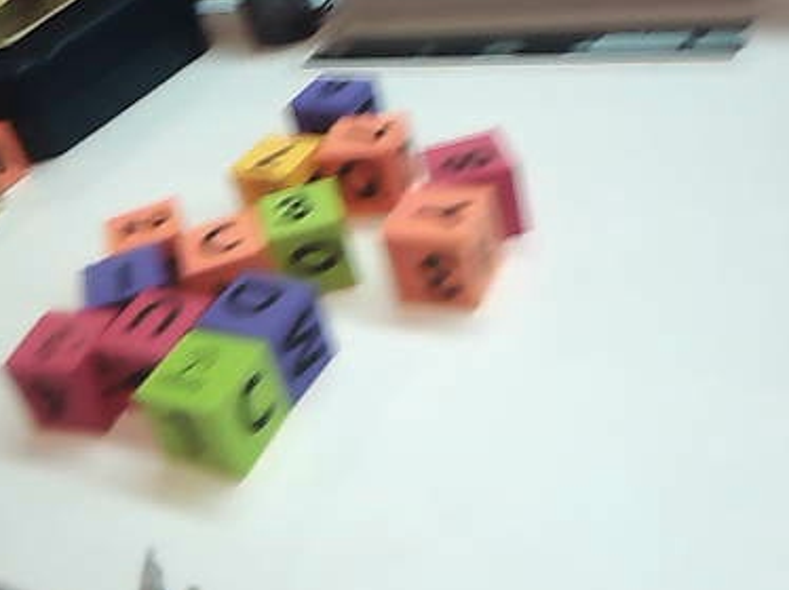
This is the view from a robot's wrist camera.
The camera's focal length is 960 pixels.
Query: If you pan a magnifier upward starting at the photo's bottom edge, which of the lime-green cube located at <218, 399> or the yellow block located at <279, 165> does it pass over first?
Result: the lime-green cube
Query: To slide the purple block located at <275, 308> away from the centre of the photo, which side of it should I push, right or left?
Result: right
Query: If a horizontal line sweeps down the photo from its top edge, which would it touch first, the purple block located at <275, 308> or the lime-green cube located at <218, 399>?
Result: the purple block
